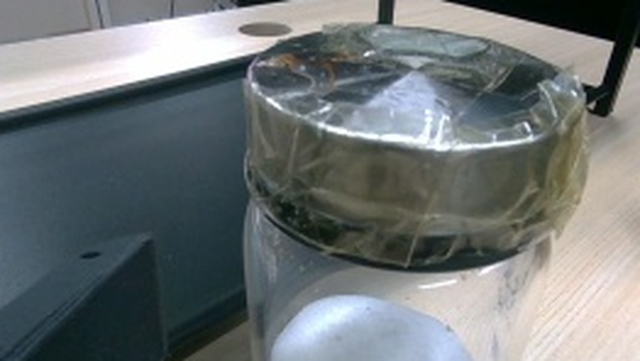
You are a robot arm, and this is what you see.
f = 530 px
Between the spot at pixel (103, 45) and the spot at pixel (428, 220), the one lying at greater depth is the spot at pixel (103, 45).
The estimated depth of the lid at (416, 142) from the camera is 0.06 metres.
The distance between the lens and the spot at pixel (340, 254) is 0.07 metres.
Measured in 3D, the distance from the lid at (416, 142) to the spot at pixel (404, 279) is 0.02 metres.
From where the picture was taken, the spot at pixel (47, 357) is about 0.06 metres away.
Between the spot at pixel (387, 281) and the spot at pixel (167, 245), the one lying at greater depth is the spot at pixel (167, 245).
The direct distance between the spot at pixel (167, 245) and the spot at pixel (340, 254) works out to 0.13 metres.
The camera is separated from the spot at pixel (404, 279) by 0.07 metres.
